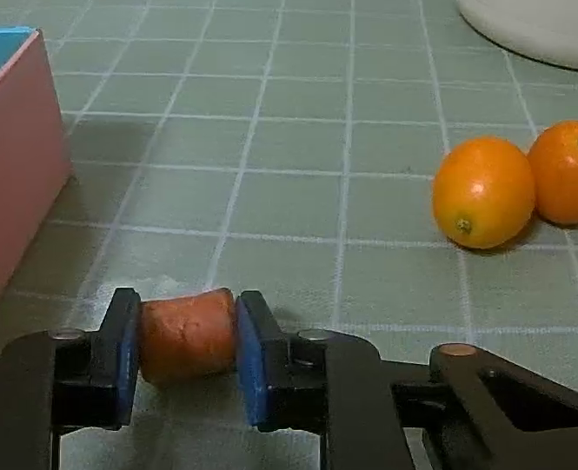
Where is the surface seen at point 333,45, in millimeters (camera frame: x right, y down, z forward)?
(22, -88, 297)

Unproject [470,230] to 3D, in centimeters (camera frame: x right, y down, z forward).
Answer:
(5.2, 0.0, 18.0)

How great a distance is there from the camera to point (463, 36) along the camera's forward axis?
0.982ft

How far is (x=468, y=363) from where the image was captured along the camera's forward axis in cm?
8.9

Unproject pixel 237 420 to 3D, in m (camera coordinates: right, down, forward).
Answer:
(-0.011, 0.044, 0.152)

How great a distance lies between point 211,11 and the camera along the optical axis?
1.101 ft

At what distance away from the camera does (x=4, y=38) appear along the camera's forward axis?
7.37 inches

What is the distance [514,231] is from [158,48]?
0.652ft

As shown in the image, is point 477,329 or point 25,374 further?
point 477,329

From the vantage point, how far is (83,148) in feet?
0.791

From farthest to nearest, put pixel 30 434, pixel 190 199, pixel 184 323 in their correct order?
pixel 190 199 > pixel 184 323 > pixel 30 434

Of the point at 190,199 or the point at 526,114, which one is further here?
the point at 526,114

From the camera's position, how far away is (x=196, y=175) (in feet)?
0.740

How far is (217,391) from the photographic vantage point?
0.152 m

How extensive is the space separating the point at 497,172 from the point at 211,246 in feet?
0.288

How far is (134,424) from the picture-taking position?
0.495 feet

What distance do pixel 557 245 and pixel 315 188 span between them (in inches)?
3.23

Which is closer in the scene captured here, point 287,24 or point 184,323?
point 184,323

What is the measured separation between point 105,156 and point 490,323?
0.149 meters

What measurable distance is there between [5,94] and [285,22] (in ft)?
0.600

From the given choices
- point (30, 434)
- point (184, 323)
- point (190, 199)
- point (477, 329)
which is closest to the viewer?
point (30, 434)

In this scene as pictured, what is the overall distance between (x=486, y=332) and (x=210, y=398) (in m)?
0.075

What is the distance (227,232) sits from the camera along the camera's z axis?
8.03 inches
